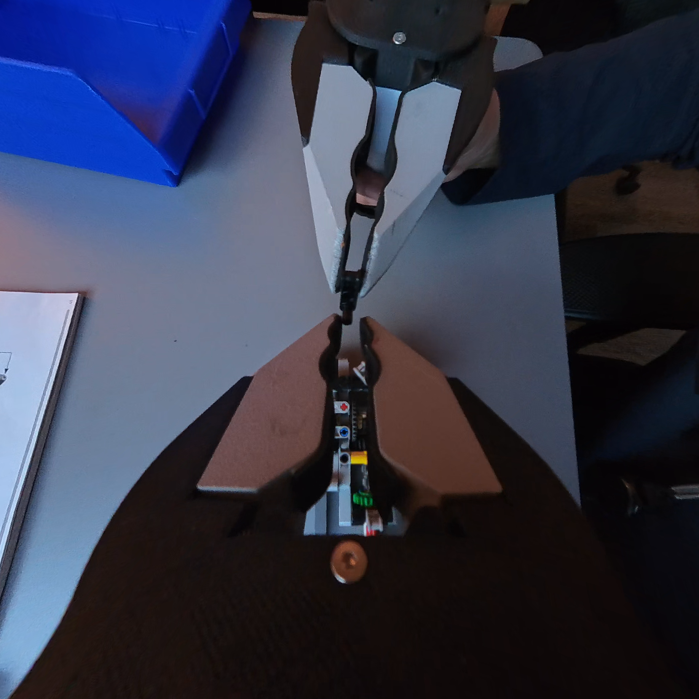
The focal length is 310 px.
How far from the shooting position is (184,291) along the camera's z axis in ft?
0.830

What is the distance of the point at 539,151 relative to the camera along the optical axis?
0.240m

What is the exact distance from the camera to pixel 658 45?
0.211 metres

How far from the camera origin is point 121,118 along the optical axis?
20.1 cm

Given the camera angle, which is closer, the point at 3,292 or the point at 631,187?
the point at 3,292

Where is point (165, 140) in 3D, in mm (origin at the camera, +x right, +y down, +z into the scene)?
(-137, -156, 230)

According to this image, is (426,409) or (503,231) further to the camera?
(503,231)

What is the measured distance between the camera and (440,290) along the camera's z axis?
253 mm

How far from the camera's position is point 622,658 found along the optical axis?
42mm

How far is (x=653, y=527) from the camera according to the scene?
205 mm

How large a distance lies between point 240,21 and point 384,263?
0.329 metres

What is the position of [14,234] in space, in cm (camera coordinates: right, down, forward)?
(-28.5, -9.8, 26.5)

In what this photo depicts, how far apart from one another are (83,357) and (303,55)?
0.827ft

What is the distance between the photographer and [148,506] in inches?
2.43

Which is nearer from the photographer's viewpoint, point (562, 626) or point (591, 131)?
point (562, 626)

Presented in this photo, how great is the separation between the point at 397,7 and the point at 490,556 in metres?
0.206

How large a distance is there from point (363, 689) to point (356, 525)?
6.98 inches
